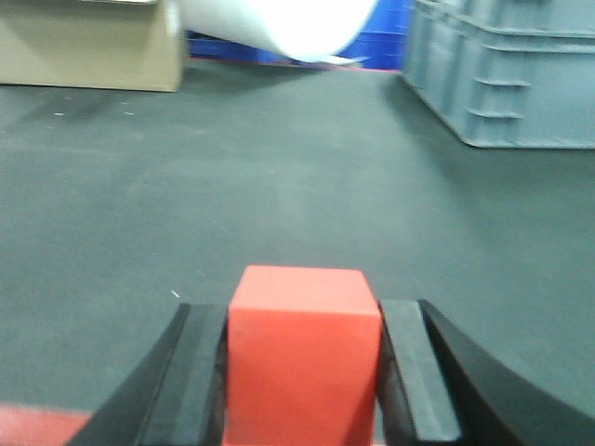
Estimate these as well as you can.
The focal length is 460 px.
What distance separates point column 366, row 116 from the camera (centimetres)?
106.5 cm
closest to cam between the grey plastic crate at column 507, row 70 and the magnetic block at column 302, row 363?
the magnetic block
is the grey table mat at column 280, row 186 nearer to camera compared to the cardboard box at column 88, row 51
yes
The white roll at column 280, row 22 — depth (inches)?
45.5 in
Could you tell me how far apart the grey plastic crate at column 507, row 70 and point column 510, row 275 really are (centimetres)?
44.3 cm
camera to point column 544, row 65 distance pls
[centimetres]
84.2 cm
